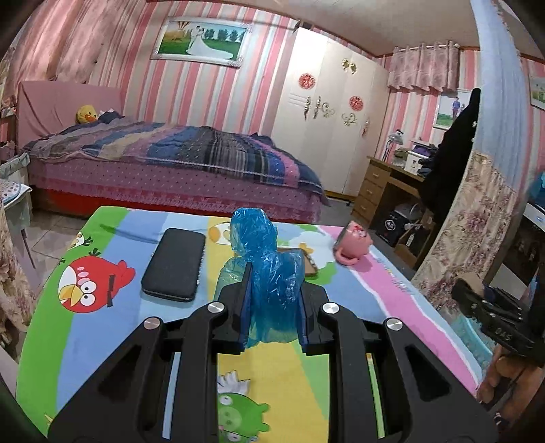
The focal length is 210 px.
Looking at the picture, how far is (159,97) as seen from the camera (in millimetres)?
2261

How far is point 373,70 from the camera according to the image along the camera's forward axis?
2.178 m

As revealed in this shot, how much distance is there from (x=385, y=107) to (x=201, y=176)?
283.4 centimetres

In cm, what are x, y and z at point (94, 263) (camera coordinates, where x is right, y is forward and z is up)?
(-28.0, 23.6, -7.2)

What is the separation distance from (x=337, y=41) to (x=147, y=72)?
2.887 meters

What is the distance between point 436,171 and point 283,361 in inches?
66.40

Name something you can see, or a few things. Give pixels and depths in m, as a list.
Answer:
- crumpled blue plastic bag (268, 258): 0.110 m

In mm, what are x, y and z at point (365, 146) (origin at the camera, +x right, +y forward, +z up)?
(1312, 2655, 993)

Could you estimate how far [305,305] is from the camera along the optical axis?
8.2 centimetres

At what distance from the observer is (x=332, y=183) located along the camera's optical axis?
277.6 centimetres

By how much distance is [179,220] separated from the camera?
0.416m

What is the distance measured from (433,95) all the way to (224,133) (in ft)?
8.543

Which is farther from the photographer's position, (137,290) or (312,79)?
(312,79)

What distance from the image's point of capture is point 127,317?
19.0cm

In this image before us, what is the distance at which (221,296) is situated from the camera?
8.6cm

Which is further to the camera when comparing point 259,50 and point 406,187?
point 259,50

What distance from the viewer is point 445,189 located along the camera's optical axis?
1.124 metres

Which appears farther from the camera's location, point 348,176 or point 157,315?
point 348,176
